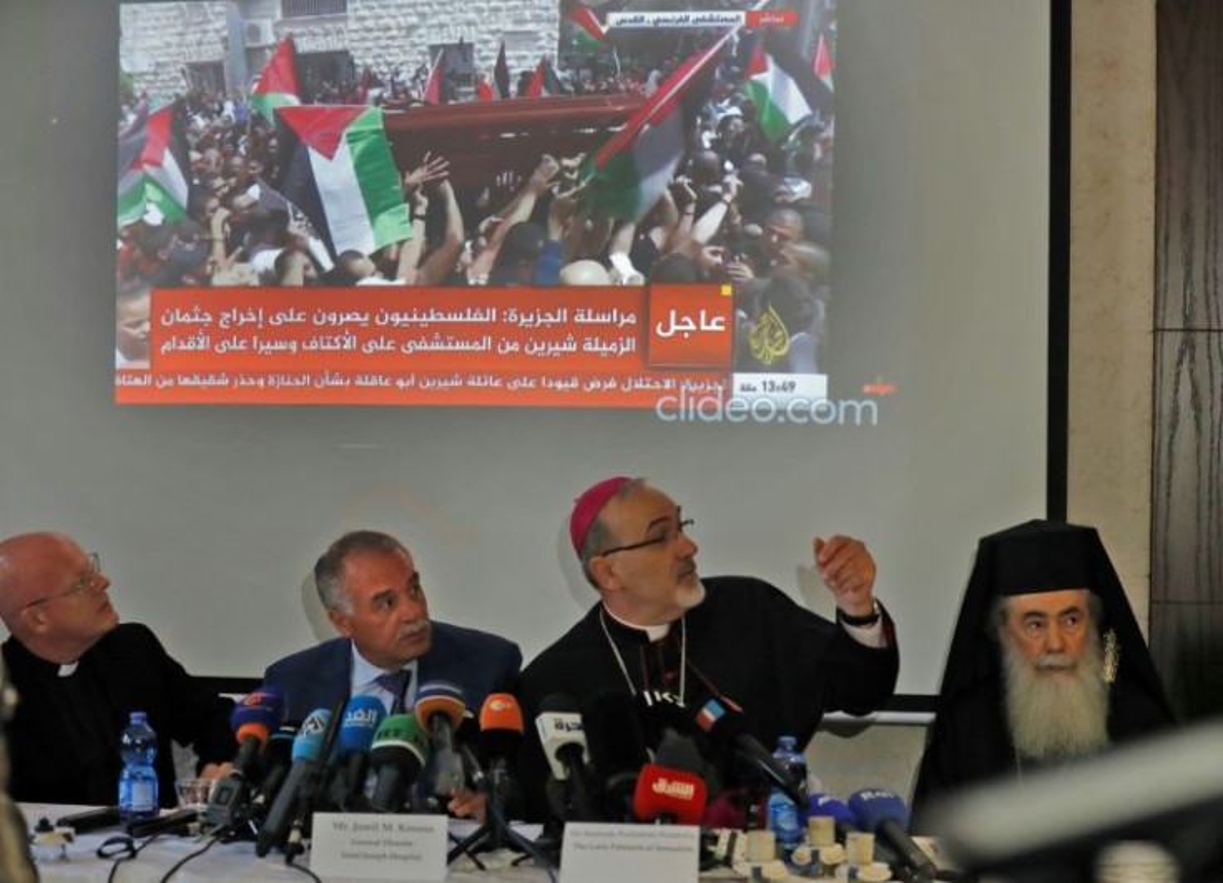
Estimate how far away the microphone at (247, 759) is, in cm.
298.6
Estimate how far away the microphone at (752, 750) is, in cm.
283.6
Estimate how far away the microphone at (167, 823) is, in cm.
300.0
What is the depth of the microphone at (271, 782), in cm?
295.5
